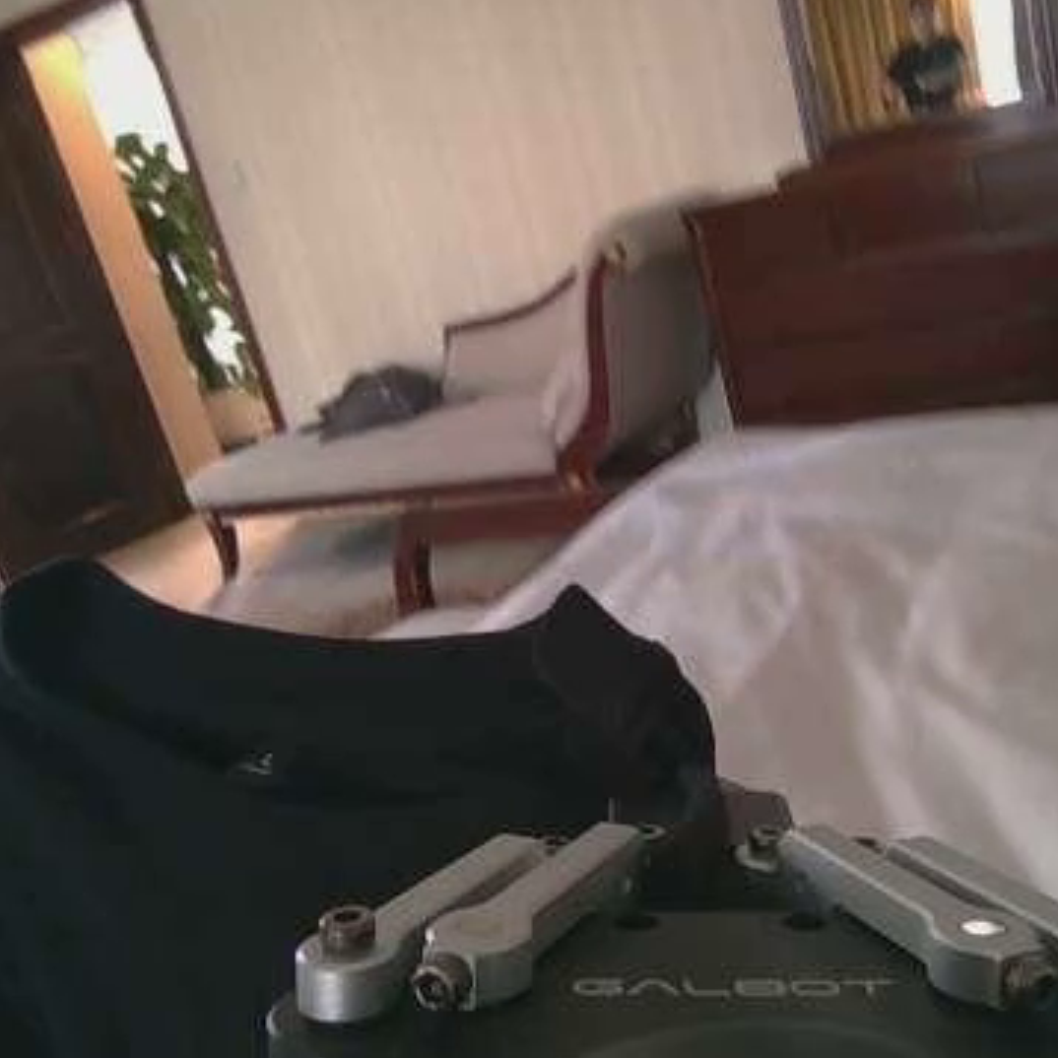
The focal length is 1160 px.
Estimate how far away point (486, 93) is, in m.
3.679
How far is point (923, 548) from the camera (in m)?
1.082
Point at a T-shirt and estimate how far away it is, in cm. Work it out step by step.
Pixel: (929, 72)
Endpoints: (888, 75), (964, 75)
Size in the image = 964 - 888 = 76 px
Real size ≈ 20.1 cm
Depth = focal length * real size / size in the image = 1160 * 20.1 / 76 = 306.8 cm
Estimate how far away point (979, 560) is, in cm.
100.8
